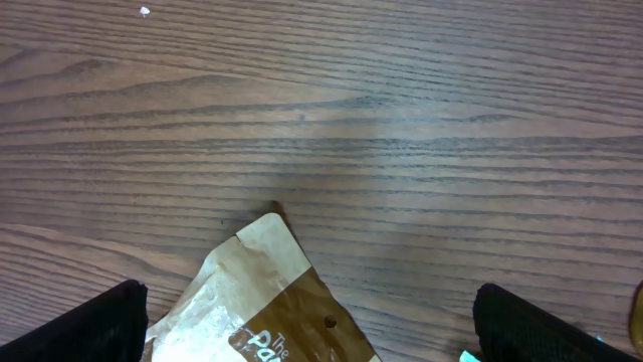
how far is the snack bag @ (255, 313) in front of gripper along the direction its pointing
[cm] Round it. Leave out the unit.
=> 6
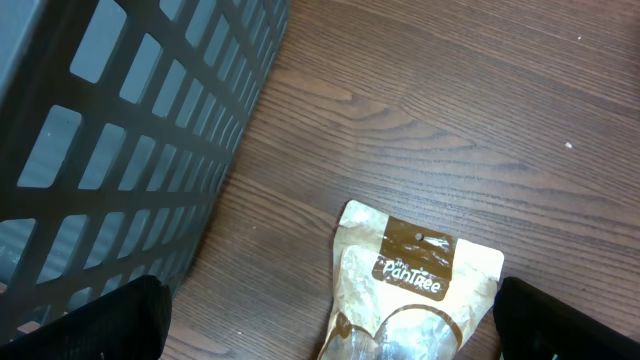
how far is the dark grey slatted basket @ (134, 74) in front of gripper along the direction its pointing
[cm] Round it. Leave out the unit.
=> 6
